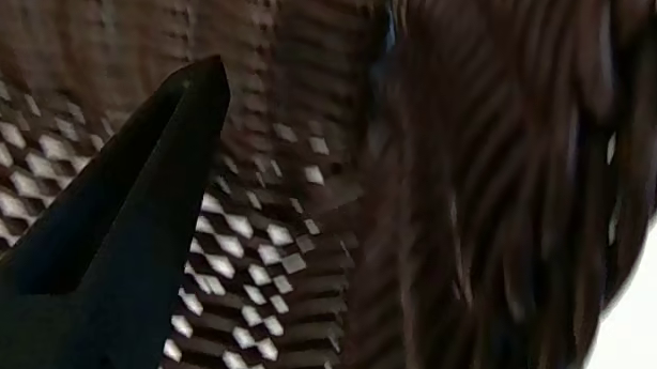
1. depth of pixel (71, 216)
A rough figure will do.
Approximately 9 cm.
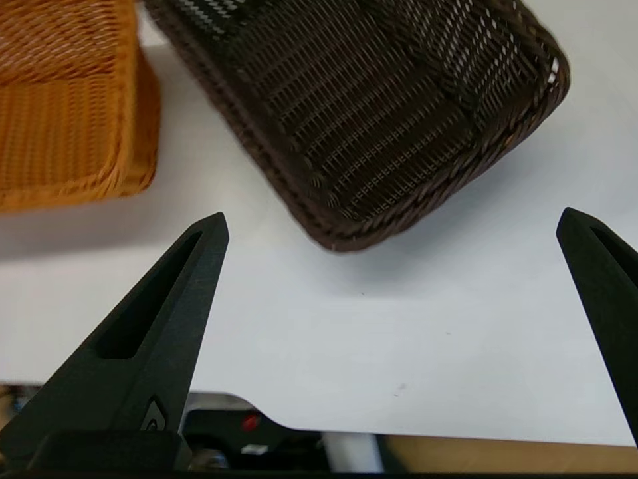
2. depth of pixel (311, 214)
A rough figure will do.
Approximately 31 cm.
